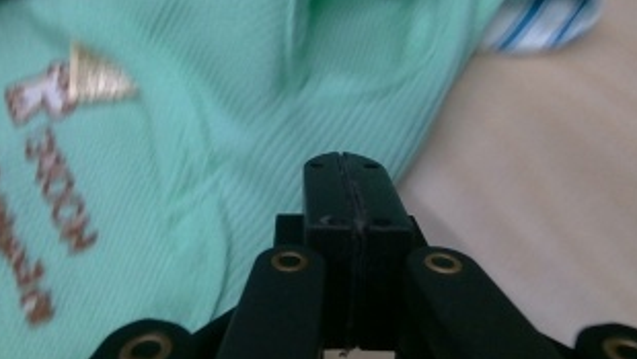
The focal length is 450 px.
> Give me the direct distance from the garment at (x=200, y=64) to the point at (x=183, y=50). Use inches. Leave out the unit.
0.3
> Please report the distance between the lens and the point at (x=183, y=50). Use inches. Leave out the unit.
5.1
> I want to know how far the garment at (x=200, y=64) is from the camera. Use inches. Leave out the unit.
5.0
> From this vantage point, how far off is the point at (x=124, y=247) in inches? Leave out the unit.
4.1
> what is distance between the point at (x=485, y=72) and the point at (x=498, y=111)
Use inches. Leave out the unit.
0.6
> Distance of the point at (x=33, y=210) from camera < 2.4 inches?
No.
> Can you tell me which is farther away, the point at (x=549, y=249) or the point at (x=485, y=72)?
point at (x=485, y=72)
